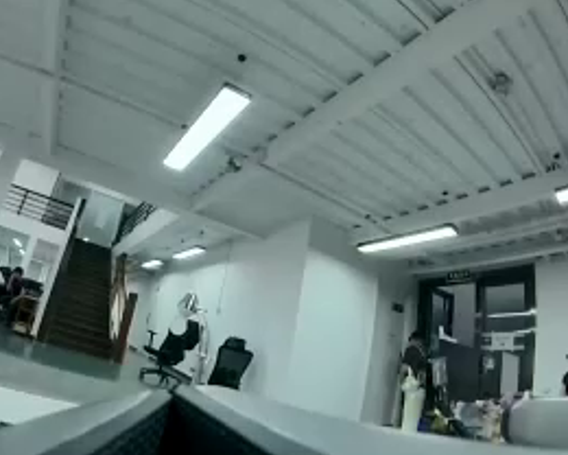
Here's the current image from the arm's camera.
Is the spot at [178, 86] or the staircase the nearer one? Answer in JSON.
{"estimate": "spot at [178, 86]"}

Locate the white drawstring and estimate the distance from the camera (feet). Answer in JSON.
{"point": null, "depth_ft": null}

